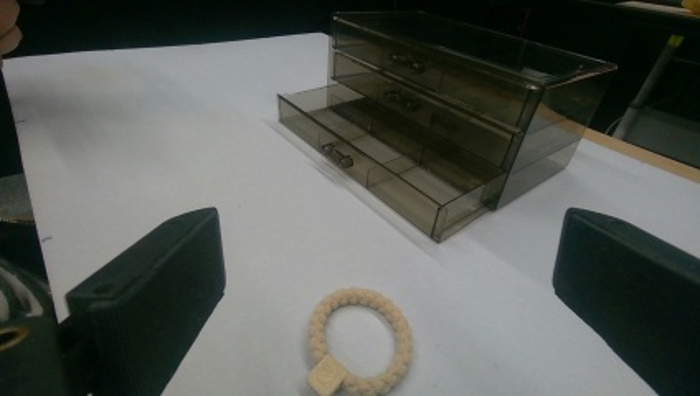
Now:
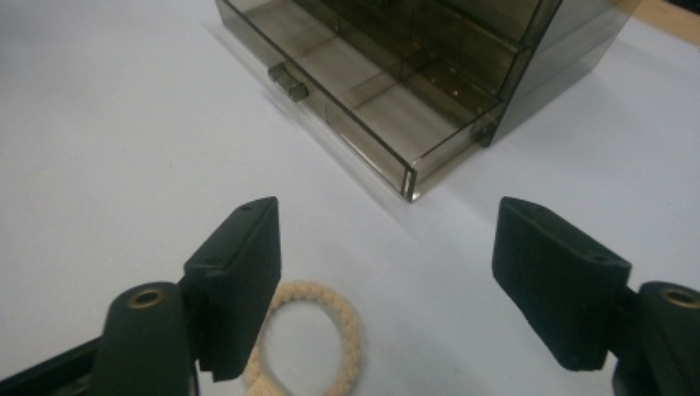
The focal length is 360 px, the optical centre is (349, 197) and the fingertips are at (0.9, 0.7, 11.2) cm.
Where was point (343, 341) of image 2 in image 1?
[395, 334]
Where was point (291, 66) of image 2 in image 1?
[341, 144]
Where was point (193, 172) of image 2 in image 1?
[258, 212]
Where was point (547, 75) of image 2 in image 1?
[534, 158]
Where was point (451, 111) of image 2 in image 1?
[463, 184]
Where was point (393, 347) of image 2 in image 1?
[438, 344]
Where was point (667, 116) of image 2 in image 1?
[629, 200]
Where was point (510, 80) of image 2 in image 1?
[510, 154]
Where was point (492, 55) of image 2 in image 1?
[494, 139]
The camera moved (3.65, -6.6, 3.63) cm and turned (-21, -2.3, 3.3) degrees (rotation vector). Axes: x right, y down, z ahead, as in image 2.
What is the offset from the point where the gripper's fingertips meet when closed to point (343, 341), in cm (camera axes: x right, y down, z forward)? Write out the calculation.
Same point in image 1: (395, 334)
Lens distortion: small
Corrected for the turn = (395, 334) rotated by (21, 2.3, -3.3) degrees = (410, 193)
Parallax in y = 193 - 341 = -148 px
Pixels from centre = 193 - 197 = -4 px
Depth = (focal length * move down - pixels from centre * move ahead) / parallax = (360 * (-6.6) - (-4) * 3.63) / (-148) = (-2376 - (-14.52)) / (-148) = -2361.48 / (-148) = 16.0 cm
Right of the camera = (x - centre x) * depth / focal length = (343 - 349) * 16.0 / 360 = -0.3 cm
Down from the camera = (y - centre y) * depth / focal length = (341 - 197) * 16.0 / 360 = 6.4 cm
Offset = (right, down, depth) - fingertips = (-0.3, 6.4, 16.0) - (0.9, 0.7, 11.2) = (-1.2, 5.7, 4.8) cm
Between the fingers? no
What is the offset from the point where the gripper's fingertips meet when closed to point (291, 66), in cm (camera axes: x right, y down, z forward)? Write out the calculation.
Same point in image 1: (341, 144)
Lens distortion: small
Corrected for the turn = (341, 144) rotated by (21, 2.3, -3.3) degrees = (348, -5)
Parallax in y = -5 - 66 = -71 px
Pixels from centre = -5 - 197 = -202 px
Depth = (focal length * move down - pixels from centre * move ahead) / parallax = (360 * (-6.6) - (-202) * 3.63) / (-71) = (-2376 - (-733.26)) / (-71) = -1642.74 / (-71) = 23.1 cm
Right of the camera = (x - centre x) * depth / focal length = (291 - 349) * 23.1 / 360 = -3.7 cm
Down from the camera = (y - centre y) * depth / focal length = (66 - 197) * 23.1 / 360 = -8.4 cm
Offset = (right, down, depth) - fingertips = (-3.7, -8.4, 23.1) - (0.9, 0.7, 11.2) = (-4.6, -9.1, 11.9) cm
Between the fingers? no
